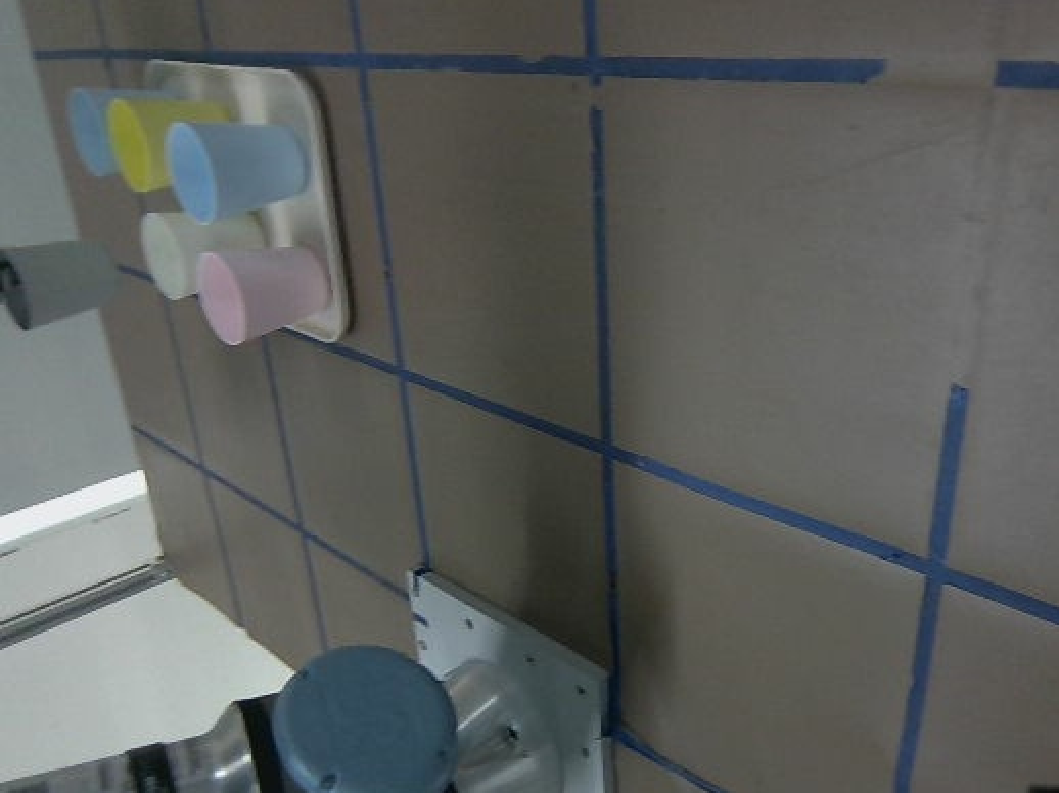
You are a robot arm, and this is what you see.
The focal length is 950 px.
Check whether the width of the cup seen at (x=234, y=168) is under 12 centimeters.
yes
